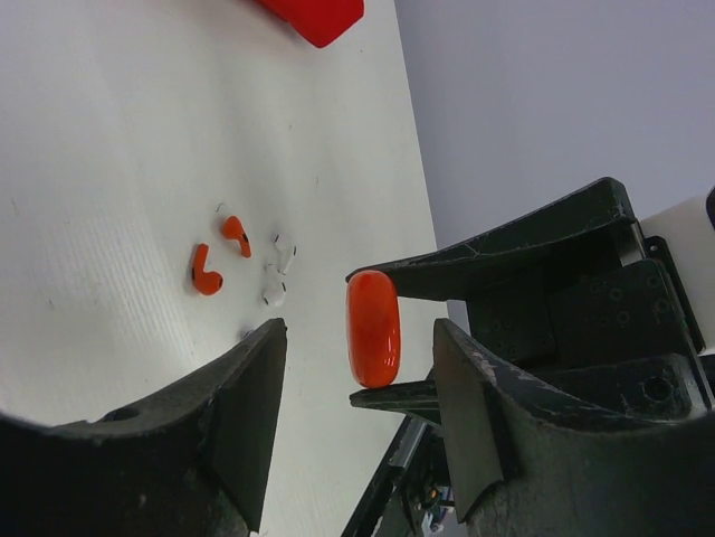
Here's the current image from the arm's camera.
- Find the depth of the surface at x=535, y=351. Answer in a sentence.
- In this image, the depth of the surface at x=535, y=351 is roughly 20.2 centimetres.
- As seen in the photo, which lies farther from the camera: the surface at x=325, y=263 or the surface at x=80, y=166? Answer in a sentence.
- Between the surface at x=325, y=263 and the surface at x=80, y=166, the more distant from the lens is the surface at x=325, y=263.
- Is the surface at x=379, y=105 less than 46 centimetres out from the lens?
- No
